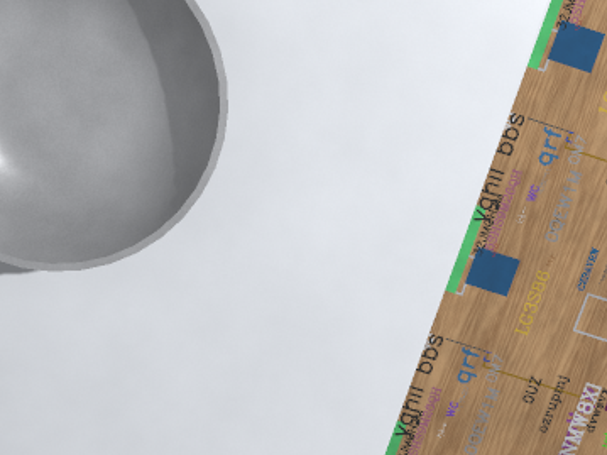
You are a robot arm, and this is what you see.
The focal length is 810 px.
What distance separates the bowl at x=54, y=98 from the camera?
~30.8cm
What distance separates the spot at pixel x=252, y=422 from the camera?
~35.0cm
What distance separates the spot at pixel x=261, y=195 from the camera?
~32.8cm
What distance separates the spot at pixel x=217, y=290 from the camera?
~33.6cm
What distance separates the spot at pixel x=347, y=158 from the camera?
~32.8cm
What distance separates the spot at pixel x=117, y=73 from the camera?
~30.8cm
